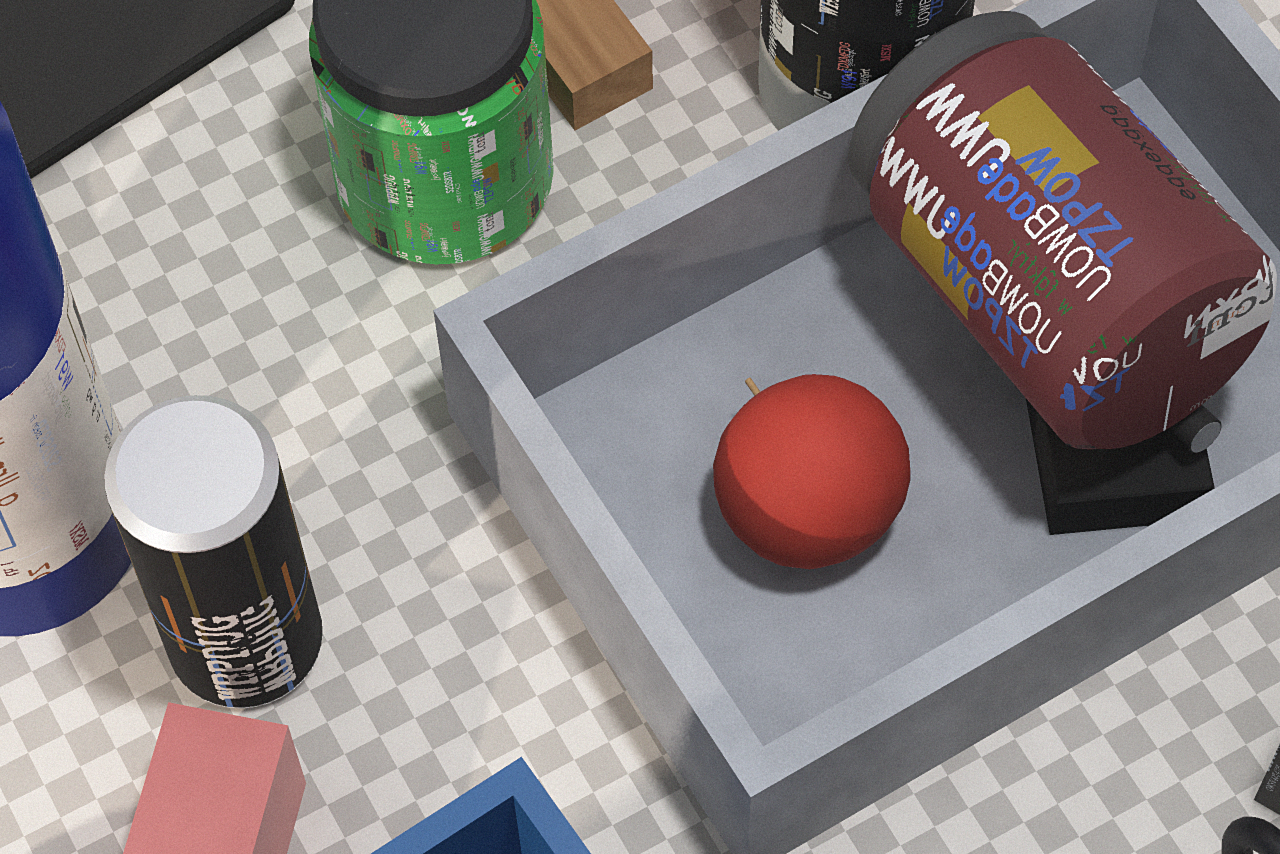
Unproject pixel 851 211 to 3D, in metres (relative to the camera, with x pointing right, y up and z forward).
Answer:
(0.076, 0.077, 1.112)

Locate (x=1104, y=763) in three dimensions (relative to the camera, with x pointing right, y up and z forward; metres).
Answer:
(0.155, -0.112, 1.033)

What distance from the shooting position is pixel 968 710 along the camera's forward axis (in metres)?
1.002

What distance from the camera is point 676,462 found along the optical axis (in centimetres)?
108.3

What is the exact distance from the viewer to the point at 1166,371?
3.263 feet

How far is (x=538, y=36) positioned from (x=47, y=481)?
0.746ft

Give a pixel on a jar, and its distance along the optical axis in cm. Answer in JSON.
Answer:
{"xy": [1060, 230], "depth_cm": 97.8}

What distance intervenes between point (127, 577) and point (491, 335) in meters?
0.158

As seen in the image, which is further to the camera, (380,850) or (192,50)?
(192,50)

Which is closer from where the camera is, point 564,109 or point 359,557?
point 359,557

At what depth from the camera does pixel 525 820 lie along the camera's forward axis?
0.856m

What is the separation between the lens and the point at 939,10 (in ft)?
3.486

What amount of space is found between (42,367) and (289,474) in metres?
0.166

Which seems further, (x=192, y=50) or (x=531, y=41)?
(x=192, y=50)

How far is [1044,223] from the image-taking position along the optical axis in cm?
98.1

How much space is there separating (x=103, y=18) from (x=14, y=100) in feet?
0.155

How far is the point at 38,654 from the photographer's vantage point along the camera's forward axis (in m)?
1.057

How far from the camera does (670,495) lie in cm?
107.7
